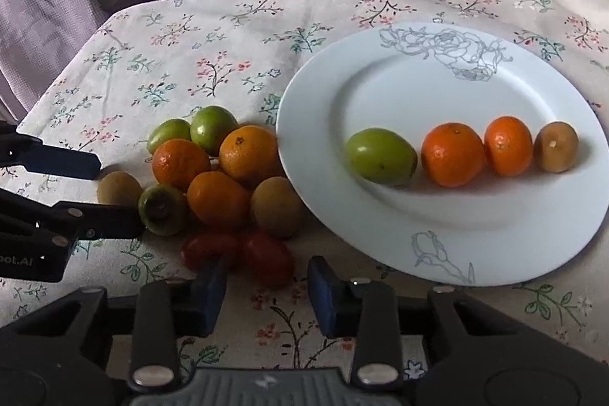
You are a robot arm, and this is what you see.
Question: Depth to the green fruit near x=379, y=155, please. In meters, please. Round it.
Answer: 0.17 m

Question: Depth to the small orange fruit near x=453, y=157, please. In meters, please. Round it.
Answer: 0.16 m

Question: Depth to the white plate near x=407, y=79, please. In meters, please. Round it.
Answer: 0.24 m

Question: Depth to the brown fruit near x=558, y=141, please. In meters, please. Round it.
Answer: 0.15 m

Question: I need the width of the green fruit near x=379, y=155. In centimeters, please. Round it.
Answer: 4 cm

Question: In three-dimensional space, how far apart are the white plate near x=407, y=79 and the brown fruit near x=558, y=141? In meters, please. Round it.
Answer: 0.11 m

